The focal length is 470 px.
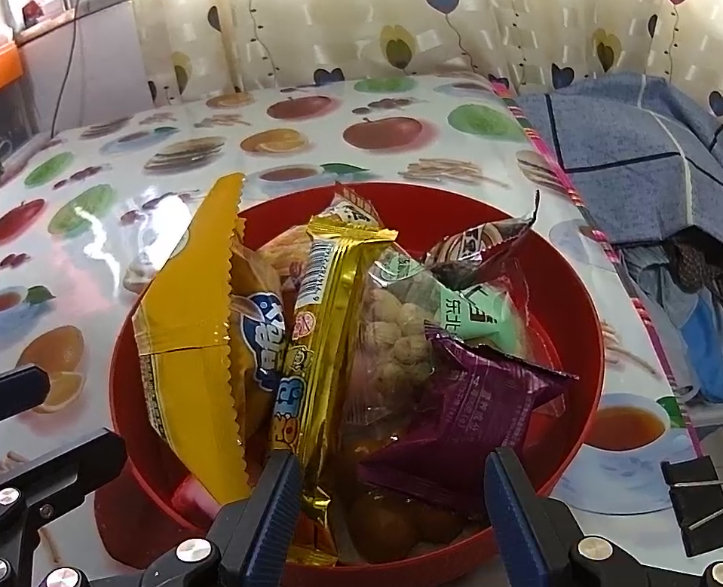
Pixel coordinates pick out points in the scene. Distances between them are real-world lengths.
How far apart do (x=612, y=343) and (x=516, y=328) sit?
10.4 cm

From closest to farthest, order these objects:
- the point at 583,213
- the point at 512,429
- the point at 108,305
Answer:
the point at 512,429
the point at 108,305
the point at 583,213

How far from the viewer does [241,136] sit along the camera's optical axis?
50.5 centimetres

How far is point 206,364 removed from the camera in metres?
0.122

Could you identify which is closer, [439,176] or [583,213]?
[583,213]

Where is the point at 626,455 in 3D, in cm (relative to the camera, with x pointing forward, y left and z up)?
(18.6, -12.7, -7.6)

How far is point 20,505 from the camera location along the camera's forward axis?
0.298ft

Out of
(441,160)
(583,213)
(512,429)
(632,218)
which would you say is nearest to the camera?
(512,429)

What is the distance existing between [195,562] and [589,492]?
176mm

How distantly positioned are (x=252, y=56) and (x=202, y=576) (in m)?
0.723

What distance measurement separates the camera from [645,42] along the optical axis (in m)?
0.570

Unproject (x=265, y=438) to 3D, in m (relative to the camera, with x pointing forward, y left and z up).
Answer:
(0.147, 0.032, -0.048)

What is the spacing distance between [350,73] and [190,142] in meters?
0.276

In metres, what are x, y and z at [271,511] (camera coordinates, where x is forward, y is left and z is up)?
(0.088, 0.019, -0.045)

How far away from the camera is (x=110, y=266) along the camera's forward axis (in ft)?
1.102

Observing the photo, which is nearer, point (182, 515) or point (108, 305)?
point (182, 515)

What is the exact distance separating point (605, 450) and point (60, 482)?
8.82 inches

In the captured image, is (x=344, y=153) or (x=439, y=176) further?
(x=344, y=153)

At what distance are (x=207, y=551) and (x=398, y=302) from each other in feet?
0.434

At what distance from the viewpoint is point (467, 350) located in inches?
5.98

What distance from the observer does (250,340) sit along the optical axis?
0.450 ft

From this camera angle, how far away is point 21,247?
0.386 metres

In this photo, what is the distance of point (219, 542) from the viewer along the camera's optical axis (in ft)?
0.248
